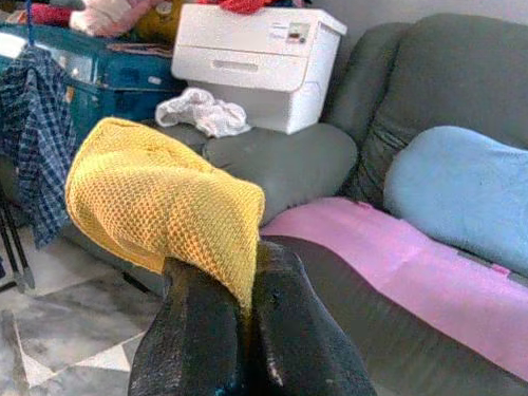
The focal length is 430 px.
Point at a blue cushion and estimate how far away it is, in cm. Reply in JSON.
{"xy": [463, 192], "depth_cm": 100.5}
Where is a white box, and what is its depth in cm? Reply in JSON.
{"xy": [258, 51], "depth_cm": 101.2}
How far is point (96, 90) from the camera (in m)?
1.158
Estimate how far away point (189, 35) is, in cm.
108.9
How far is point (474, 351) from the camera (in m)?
0.730
